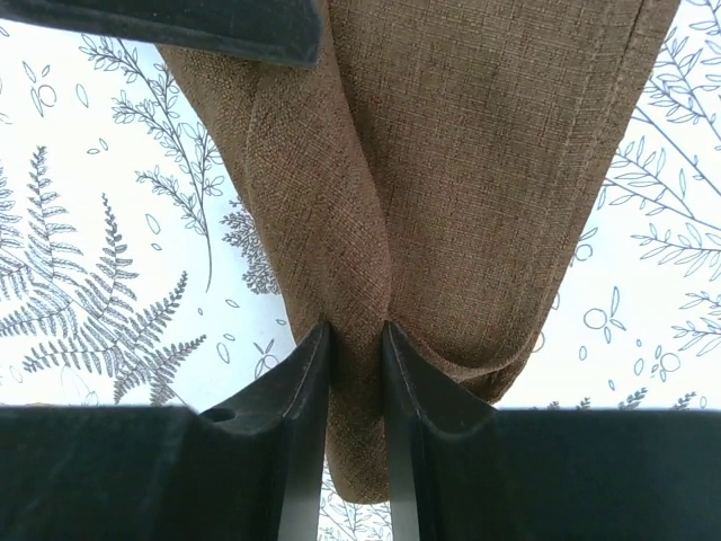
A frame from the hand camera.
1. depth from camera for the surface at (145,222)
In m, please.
0.173 m, roughly.
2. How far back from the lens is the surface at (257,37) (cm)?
The depth is 10.1 cm.
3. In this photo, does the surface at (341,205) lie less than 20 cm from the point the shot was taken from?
Yes.
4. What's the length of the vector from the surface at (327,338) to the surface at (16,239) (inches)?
About 5.8 in.
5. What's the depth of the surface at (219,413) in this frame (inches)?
The depth is 2.9 in.
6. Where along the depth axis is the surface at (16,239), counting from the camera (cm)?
That's 18.2 cm.
